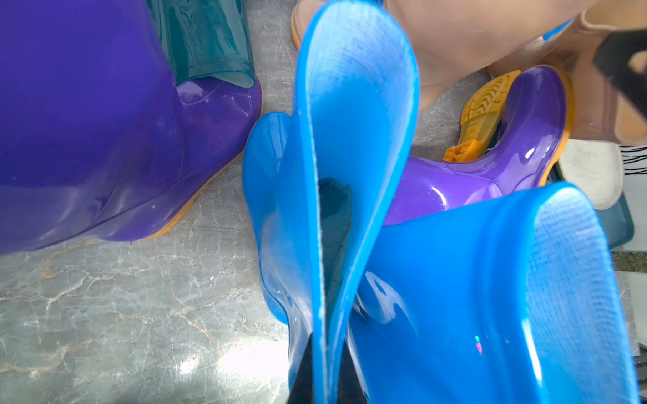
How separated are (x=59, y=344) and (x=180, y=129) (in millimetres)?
253

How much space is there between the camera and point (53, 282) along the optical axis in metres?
0.26

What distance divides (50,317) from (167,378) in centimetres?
13.4

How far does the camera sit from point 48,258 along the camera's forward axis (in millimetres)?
260

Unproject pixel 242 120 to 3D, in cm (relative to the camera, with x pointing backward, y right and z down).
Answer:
(-29.8, -10.0, -9.4)

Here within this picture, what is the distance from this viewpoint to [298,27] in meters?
0.35

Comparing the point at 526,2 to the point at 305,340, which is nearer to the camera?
the point at 305,340

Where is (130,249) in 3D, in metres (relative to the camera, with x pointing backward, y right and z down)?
(-0.281, -0.224, 0.052)

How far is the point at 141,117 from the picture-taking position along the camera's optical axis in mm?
154

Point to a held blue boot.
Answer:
(357,98)

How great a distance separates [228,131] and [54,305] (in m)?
0.25

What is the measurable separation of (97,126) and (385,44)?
0.14 m

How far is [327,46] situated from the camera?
0.225 feet

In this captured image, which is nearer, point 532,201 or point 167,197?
point 532,201

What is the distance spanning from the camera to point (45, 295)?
255mm

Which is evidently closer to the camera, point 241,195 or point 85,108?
point 85,108

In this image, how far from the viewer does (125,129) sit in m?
0.14

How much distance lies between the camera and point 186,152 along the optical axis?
236mm
